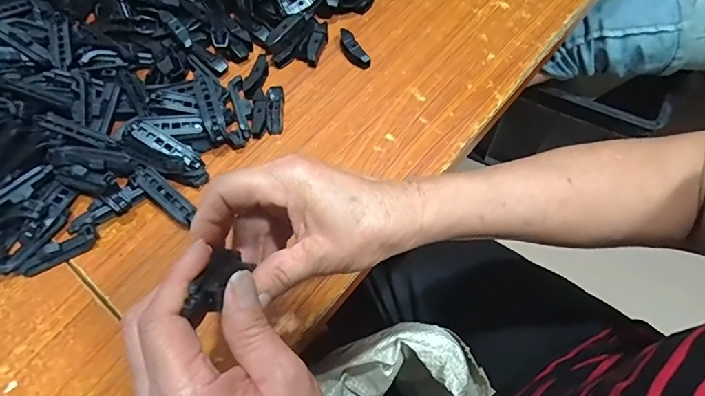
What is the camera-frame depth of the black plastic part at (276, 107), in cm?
45.1
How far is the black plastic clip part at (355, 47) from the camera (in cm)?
47.6
